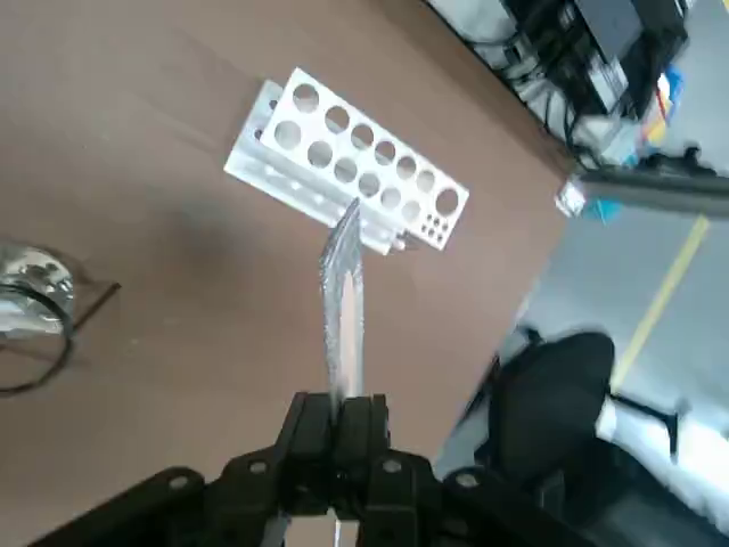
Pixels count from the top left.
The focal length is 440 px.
Prompt: Is the point at (269,397) out past 0.2 metres from the camera? Reply YES or NO.
Response: YES

Prompt: In the actual world, the point at (588,140) is how far from the point at (309,370) in m? Leave out the unit.
Response: 0.54

Prompt: Taking the point at (309,370) as the reference, how far behind it is the point at (670,336) in depth in m? Leave out the unit.
Response: 2.01

Prompt: Which is more close to camera, the point at (531,438) or the point at (588,140)?
Response: point at (588,140)

